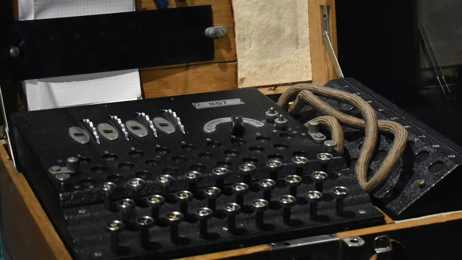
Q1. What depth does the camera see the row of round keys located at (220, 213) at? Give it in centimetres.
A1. Approx. 106cm.

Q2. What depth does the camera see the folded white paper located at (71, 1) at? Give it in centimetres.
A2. Approx. 128cm.

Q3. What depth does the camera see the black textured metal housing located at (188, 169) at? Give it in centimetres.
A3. Approx. 111cm.

